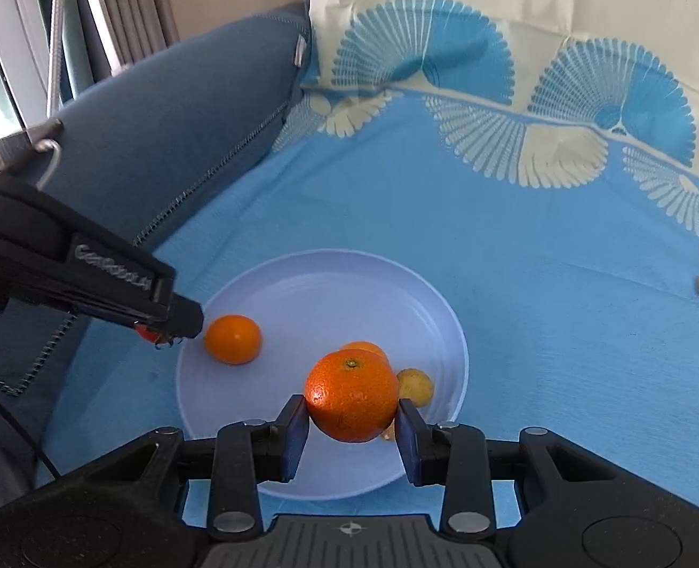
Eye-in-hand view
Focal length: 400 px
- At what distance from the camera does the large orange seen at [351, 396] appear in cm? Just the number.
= 12.5
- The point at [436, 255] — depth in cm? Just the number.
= 34.6
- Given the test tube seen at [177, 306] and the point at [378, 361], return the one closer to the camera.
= Not in frame
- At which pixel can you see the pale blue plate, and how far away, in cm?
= [334, 286], 31.2 centimetres
